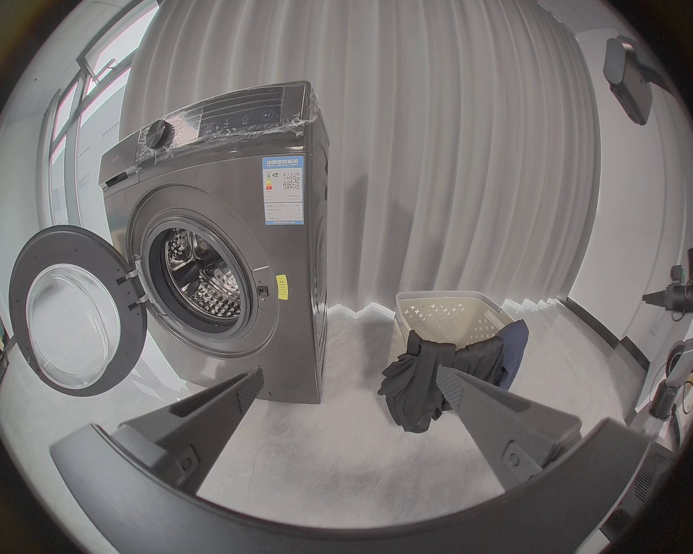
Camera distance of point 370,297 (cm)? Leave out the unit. 112.9
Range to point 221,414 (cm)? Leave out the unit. 5.8
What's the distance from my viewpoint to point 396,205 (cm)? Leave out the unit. 87.2
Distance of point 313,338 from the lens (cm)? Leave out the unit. 42.8
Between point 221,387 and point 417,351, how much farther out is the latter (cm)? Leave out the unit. 34.5
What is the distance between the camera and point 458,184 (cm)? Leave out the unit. 75.3
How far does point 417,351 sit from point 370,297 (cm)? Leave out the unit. 71.8
